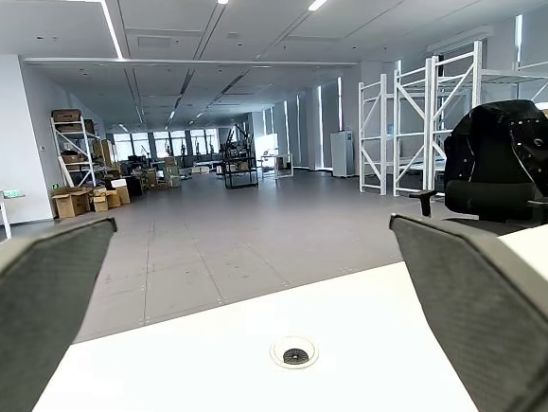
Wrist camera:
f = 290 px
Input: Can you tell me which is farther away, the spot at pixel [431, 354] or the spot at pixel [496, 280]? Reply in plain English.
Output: Between the spot at pixel [496, 280] and the spot at pixel [431, 354], the one that lies farther from the camera is the spot at pixel [431, 354].
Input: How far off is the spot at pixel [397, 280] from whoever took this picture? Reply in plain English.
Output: The spot at pixel [397, 280] sits 19.0 inches from the camera.
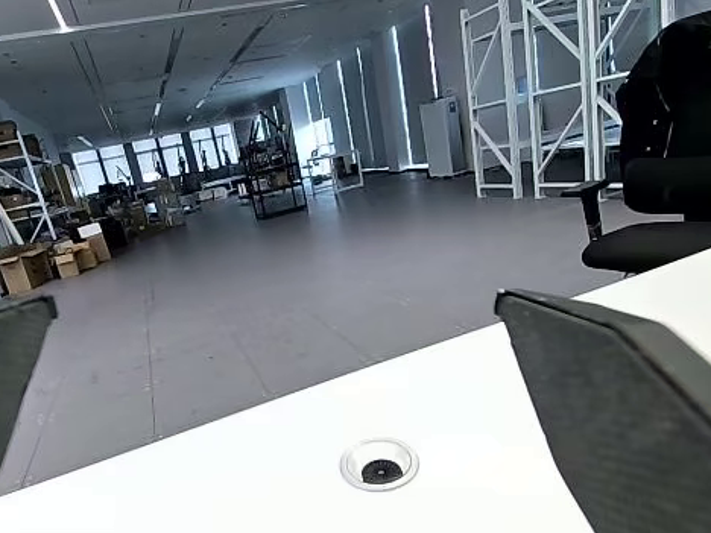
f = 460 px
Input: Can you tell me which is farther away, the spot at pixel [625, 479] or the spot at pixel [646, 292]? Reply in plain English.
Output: Between the spot at pixel [646, 292] and the spot at pixel [625, 479], the one that lies farther from the camera is the spot at pixel [646, 292].
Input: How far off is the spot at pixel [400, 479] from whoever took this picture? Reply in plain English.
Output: The spot at pixel [400, 479] sits 13.5 inches from the camera.
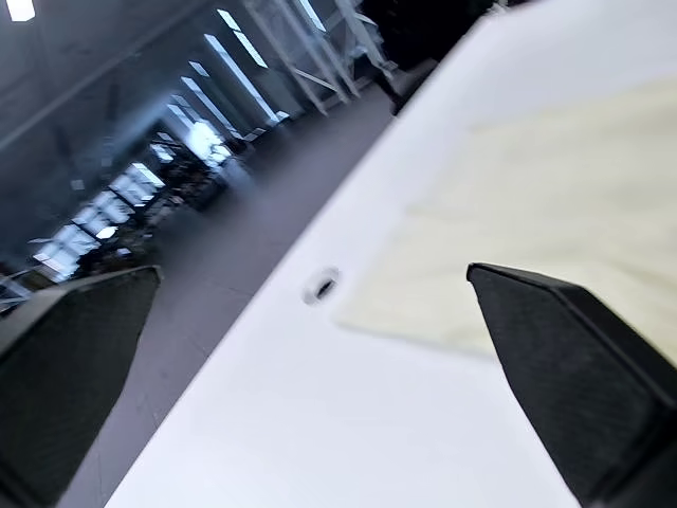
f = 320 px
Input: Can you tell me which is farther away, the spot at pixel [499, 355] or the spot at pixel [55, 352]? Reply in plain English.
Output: Between the spot at pixel [55, 352] and the spot at pixel [499, 355], the one that lies farther from the camera is the spot at pixel [499, 355].
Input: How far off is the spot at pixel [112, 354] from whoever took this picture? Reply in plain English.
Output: The spot at pixel [112, 354] sits 3.0 inches from the camera.
